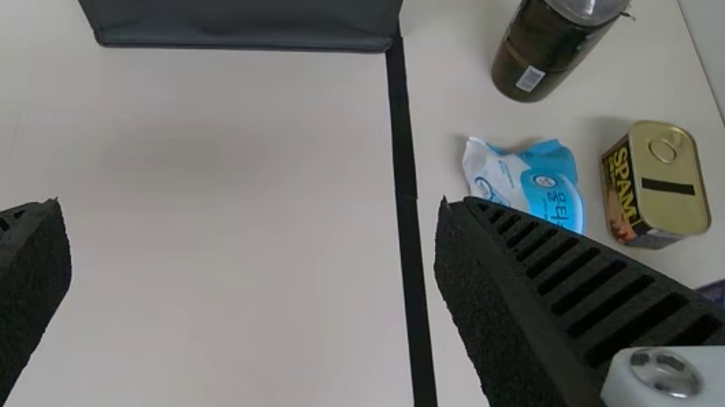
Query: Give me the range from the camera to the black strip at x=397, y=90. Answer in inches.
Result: 20.9 in
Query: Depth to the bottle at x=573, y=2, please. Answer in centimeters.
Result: 42.0 cm
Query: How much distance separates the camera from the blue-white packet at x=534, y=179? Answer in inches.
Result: 16.9 in
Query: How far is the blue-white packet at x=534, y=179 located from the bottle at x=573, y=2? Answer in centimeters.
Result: 14.3 cm
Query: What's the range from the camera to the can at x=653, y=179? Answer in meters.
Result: 0.446 m
